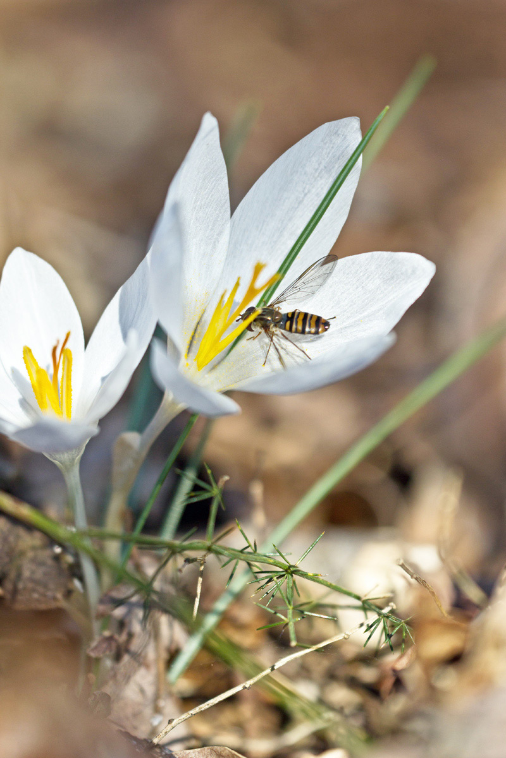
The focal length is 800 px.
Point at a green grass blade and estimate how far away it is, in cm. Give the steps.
Position in the image: (322, 208)
Opposite edges: (259, 307), (387, 105)
Size in pixels = sqrt((387 - 259)**2 + (307 - 105)**2) = 239 px
True size ~ 2.7 cm
Distance = focal length * true size / size in pixels = 800 * 2.7 / 239 = 9.0 cm
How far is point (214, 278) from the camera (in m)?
0.092
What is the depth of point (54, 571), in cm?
10.3
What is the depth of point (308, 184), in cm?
9.2
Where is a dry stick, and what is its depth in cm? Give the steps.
Position in the image: (253, 681)
Opposite edges: (151, 740), (365, 621)
Size in pixels = sqrt((365 - 151)**2 + (740 - 621)**2) = 245 px
True size ~ 2.7 cm
Distance = focal length * true size / size in pixels = 800 * 2.7 / 245 = 8.8 cm
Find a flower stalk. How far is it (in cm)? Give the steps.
Position in the image: (81, 523)
Opposite edges: (69, 457), (96, 630)
Size in pixels = sqrt((96 - 69)**2 + (630 - 457)**2) = 175 px
True size ~ 2.0 cm
Distance = focal length * true size / size in pixels = 800 * 2.0 / 175 = 9.1 cm
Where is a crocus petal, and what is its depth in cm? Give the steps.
Position in the image: (198, 222)
Opposite edges: (186, 342), (207, 113)
Size in pixels = sqrt((207 - 186)**2 + (342 - 113)**2) = 230 px
True size ~ 2.6 cm
Distance = focal length * true size / size in pixels = 800 * 2.6 / 230 = 9.0 cm
